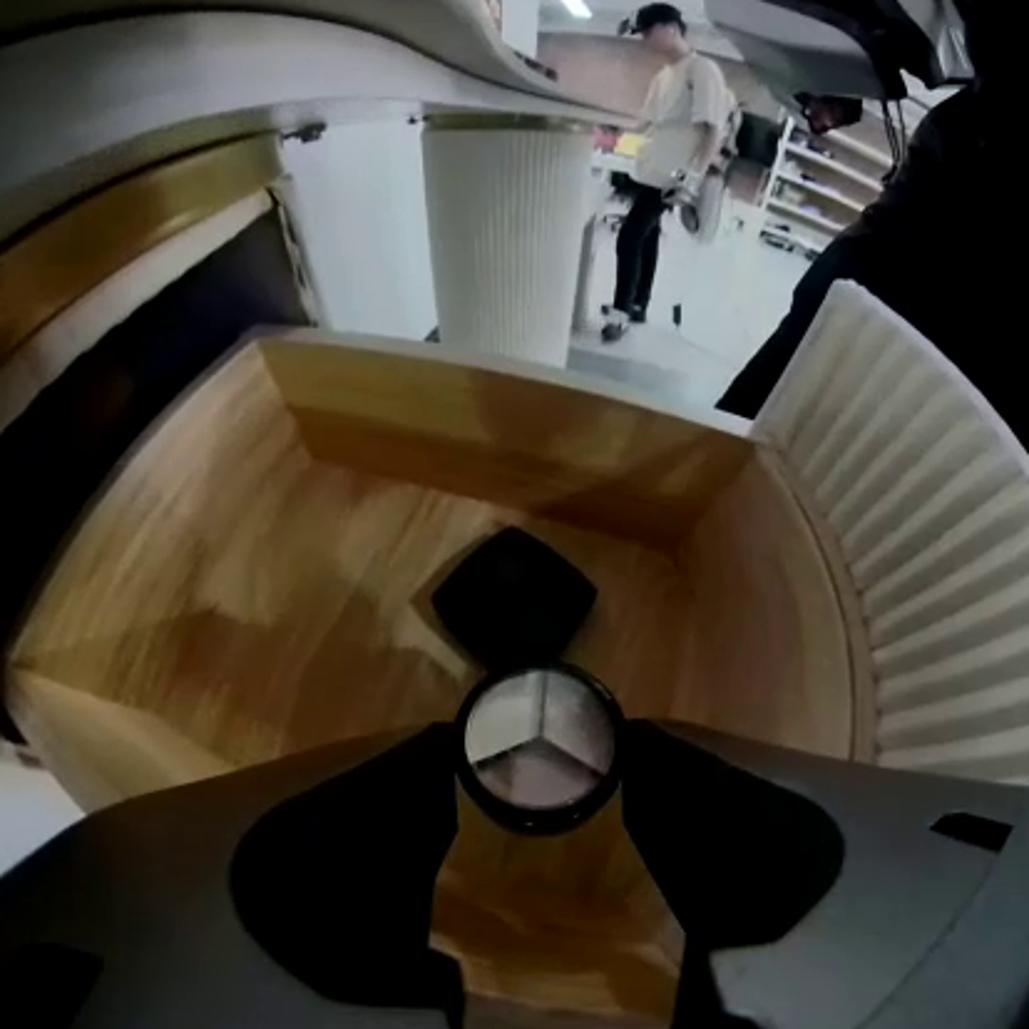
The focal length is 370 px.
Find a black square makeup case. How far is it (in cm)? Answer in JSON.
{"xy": [515, 597], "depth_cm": 19.5}
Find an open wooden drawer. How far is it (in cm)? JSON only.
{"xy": [227, 582], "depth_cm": 19.2}
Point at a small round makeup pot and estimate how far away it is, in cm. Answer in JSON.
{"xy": [540, 751], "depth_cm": 9.7}
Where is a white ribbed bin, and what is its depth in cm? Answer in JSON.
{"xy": [503, 244], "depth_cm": 49.1}
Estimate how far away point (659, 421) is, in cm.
15.9
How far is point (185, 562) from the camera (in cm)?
16.4
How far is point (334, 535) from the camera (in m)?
0.221
